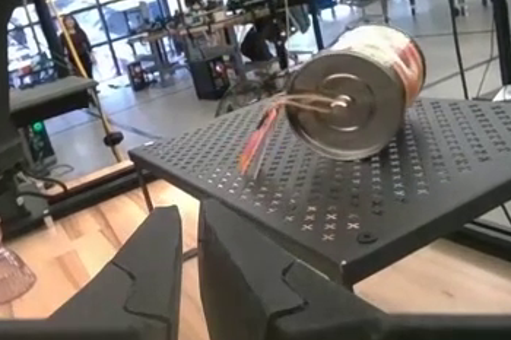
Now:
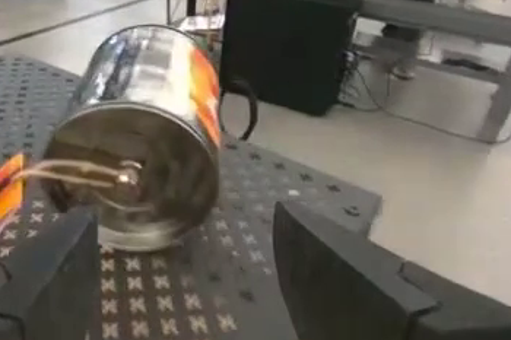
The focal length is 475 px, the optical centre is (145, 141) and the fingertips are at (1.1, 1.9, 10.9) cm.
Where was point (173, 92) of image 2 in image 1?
[373, 48]
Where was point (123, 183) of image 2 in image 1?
[336, 106]
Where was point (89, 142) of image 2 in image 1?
[317, 86]
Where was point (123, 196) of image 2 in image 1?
[338, 121]
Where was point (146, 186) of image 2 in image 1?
[355, 114]
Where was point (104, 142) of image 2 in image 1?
[326, 86]
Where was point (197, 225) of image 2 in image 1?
[392, 145]
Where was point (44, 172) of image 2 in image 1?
[287, 101]
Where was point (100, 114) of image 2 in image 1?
[320, 61]
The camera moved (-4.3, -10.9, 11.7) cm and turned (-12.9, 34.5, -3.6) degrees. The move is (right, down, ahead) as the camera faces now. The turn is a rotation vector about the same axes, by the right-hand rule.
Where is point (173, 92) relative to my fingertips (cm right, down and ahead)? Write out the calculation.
Same point in image 1: (373, 48)
Lens distortion: small
Without the rotation = (373, 48) rotated by (12.9, -34.5, 3.6) degrees = (83, -53)
Shift in y = -53 − 92 = -145 px
Pixels from centre = -53 − 141 = -194 px
Depth = (focal length × move down − pixels from centre × move ahead) ÷ shift = (475 × (-10.9) − (-194) × 11.7) ÷ (-145) = (-5177.5 − (-2269.8)) ÷ (-145) = -2907.7 ÷ (-145) = 20.1 cm
Right of the camera = (x − centre x) × depth ÷ focal length = (173 − 145) × 20.1 ÷ 475 = 1.2 cm
Down from the camera = (y − centre y) × depth ÷ focal length = (92 − 141) × 20.1 ÷ 475 = -2.1 cm
Offset = (right, down, depth) − fingertips = (1.2, -2.1, 20.1) − (1.1, 1.9, 10.9) = (0.1, -4.0, 9.2) cm
Between the fingers? no
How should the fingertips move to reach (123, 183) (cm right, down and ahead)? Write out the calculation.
Same point in image 1: (336, 106)
Lens distortion: small
Without the rotation = (336, 106) rotated by (12.9, -34.5, 3.6) degrees = (45, -1)
Shift in y = -1 − 183 = -184 px
Pixels from centre = -1 − 141 = -142 px
Depth = (focal length × move down − pixels from centre × move ahead) ÷ shift = (475 × (-10.9) − (-142) × 11.7) ÷ (-184) = (-5177.5 − (-1661.4)) ÷ (-184) = -3516.1 ÷ (-184) = 19.1 cm
Right of the camera = (x − centre x) × depth ÷ focal length = (123 − 145) × 19.1 ÷ 475 = -0.9 cm
Down from the camera = (y − centre y) × depth ÷ focal length = (183 − 141) × 19.1 ÷ 475 = 1.7 cm
Offset = (right, down, depth) − fingertips = (-0.9, 1.7, 19.1) − (1.1, 1.9, 10.9) = (-2.0, -0.2, 8.2) cm
Between the fingers? no
